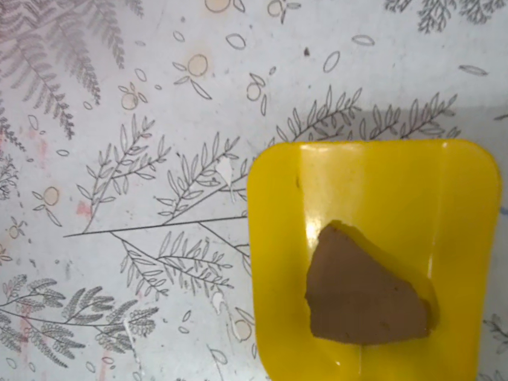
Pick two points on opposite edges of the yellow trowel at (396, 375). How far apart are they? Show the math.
True size ≈ 6.4 cm
Edge pixels: (272, 379), (475, 374)
Apparent size = √((475 − 272)² + (379 − 374)²) = 203 px
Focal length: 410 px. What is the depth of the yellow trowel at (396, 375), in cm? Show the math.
Distance from the camera = focal length × true size ÷ apparent size = 410 × 6.4 ÷ 203 = 12.9 cm
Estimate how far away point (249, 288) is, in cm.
15.4
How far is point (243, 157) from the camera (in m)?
0.154
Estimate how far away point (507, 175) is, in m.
0.125
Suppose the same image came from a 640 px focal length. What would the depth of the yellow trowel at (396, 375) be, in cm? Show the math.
Distance from the camera = focal length × true size ÷ apparent size = 640 × 6.4 ÷ 203 = 20.2 cm
